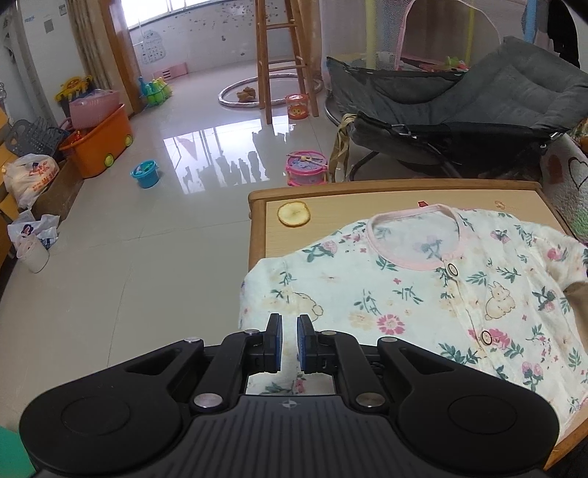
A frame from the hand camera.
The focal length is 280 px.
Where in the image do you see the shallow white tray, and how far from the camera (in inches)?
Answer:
Not in the image
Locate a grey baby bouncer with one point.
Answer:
(x=459, y=107)
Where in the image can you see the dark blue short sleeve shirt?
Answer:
Not in the image
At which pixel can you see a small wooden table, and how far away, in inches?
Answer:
(x=368, y=195), 13.3 inches
